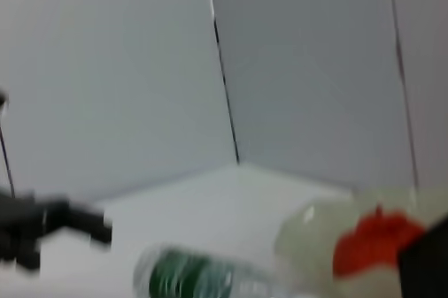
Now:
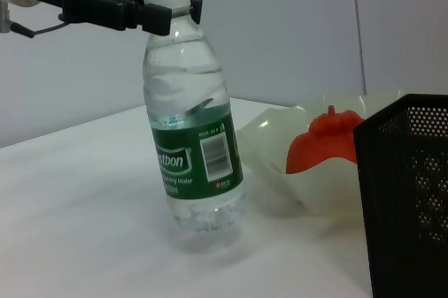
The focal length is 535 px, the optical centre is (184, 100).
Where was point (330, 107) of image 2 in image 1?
[378, 207]
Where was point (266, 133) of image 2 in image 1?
[313, 227]
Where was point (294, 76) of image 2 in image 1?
[343, 158]
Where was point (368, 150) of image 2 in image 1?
[412, 276]
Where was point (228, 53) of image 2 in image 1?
[277, 130]
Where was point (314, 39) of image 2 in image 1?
[363, 124]
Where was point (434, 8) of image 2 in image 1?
out of view
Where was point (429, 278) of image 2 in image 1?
out of view
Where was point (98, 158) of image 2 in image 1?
[146, 236]
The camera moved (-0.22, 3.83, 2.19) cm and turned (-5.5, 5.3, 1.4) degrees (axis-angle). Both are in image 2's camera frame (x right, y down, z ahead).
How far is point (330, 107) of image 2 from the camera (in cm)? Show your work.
Match in image 1: (378, 207)
Lens distortion: small
Corrected for the turn = (378, 207) rotated by (5.5, -5.3, -1.4) degrees = (323, 148)
Shift in y = 148 - 107 = 41 px
Pixels from centre = 148 - 100 = 48 px
Depth = (focal length × move down - pixels from centre × move ahead) / shift = (535 × 3.83 - 48 × 2.19) / 41 = (2049.05 - 105.12) / 41 = 1943.93 / 41 = 47.4 cm
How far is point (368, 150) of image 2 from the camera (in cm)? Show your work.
Match in image 1: (412, 276)
Lens distortion: small
Corrected for the turn = (412, 276) rotated by (5.5, -5.3, -1.4) degrees = (354, 211)
Shift in y = 211 - 150 = 61 px
Pixels from centre = 211 - 100 = 111 px
Depth = (focal length × move down - pixels from centre × move ahead) / shift = (535 × 3.83 - 111 × 2.19) / 61 = (2049.05 - 243.09) / 61 = 1805.96 / 61 = 29.6 cm
